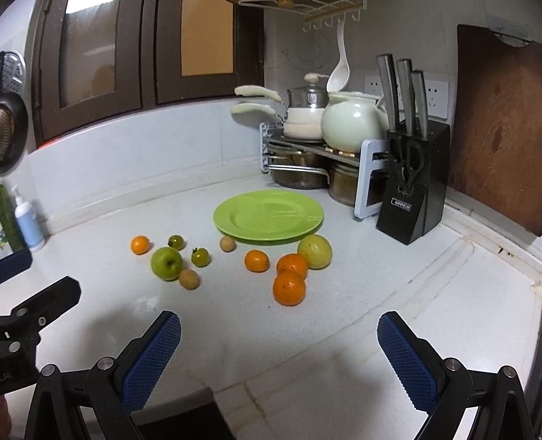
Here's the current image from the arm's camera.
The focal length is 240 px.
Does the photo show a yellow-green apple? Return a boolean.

true

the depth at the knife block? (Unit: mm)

about 371 mm

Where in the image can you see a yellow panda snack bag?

This photo doesn't show any yellow panda snack bag.

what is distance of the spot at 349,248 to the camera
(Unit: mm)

about 395 mm

